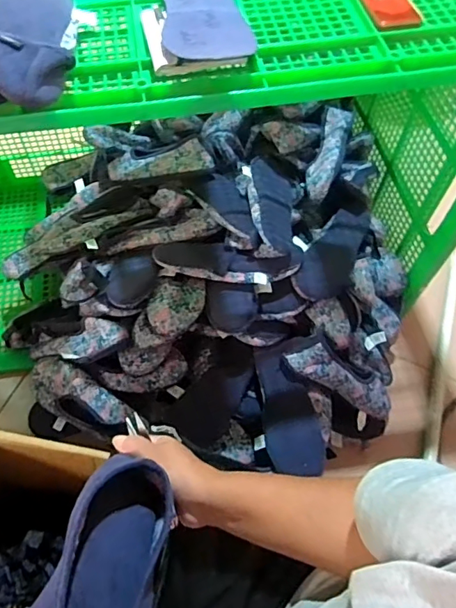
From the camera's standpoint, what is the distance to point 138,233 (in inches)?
37.98

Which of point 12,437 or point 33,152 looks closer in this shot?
point 12,437

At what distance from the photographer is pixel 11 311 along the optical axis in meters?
1.12

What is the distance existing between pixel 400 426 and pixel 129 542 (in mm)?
692

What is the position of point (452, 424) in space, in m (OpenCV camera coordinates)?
(0.441, 0.234, 1.046)

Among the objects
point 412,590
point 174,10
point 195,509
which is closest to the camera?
point 412,590

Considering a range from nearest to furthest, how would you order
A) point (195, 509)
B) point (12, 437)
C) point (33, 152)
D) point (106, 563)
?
1. point (106, 563)
2. point (195, 509)
3. point (12, 437)
4. point (33, 152)

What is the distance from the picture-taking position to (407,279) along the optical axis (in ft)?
3.42

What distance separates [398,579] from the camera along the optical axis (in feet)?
1.08

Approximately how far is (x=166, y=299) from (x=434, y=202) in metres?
0.51

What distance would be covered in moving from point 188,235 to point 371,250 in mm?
393

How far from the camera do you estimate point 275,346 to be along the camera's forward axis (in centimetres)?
93.4

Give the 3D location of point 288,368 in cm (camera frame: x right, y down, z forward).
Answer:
(10.8, 11.3, 92.7)

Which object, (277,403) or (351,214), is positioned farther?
(351,214)

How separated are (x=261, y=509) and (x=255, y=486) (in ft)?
0.07

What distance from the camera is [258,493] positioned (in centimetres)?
52.0

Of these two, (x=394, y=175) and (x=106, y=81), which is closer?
(x=106, y=81)

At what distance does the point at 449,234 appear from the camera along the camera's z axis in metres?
0.91

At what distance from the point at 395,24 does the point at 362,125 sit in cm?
55.7

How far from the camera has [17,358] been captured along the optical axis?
109.3 centimetres

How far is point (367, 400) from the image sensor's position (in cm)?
97.7

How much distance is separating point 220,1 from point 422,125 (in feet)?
1.51

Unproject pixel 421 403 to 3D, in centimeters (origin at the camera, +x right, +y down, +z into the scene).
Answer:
(39.0, 19.8, 106.4)
